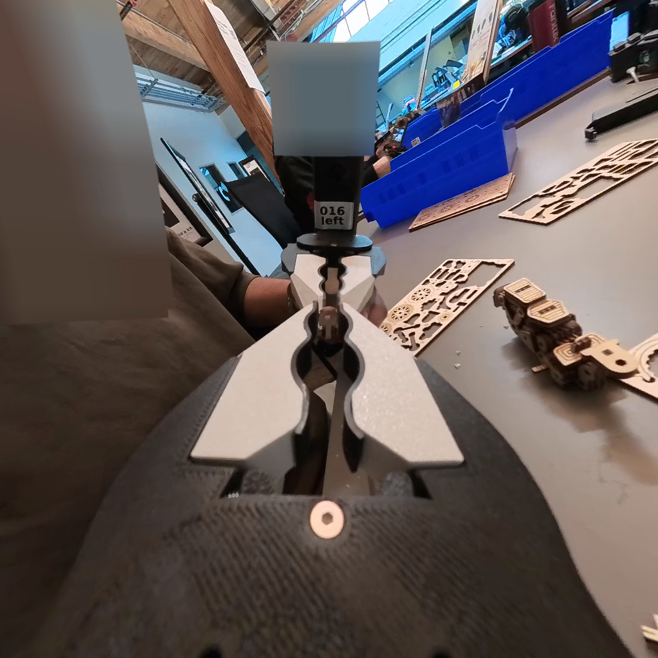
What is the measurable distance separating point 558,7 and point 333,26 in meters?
5.54

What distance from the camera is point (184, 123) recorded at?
431.6 cm

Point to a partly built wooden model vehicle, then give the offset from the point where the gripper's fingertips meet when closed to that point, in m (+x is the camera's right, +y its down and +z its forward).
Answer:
(548, 331), offset (0.136, 0.016, 0.018)

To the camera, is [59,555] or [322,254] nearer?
[59,555]

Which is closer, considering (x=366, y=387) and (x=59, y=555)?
(x=366, y=387)

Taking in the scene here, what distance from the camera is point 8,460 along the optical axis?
0.501ft

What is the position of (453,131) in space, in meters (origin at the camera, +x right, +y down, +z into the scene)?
(0.283, -0.447, 0.625)

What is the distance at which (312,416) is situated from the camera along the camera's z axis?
0.29 meters

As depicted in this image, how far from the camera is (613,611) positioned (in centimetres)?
10.2

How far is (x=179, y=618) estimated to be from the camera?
39 millimetres

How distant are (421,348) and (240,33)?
651.5cm

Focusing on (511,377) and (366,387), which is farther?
(511,377)

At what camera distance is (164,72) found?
13.452ft

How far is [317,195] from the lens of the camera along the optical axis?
258mm

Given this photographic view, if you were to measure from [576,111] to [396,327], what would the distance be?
0.66 meters

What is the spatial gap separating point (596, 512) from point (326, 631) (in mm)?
153

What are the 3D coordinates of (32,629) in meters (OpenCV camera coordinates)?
(-0.143, 0.145, 0.133)

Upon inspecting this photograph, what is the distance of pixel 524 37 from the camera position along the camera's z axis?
331.7cm
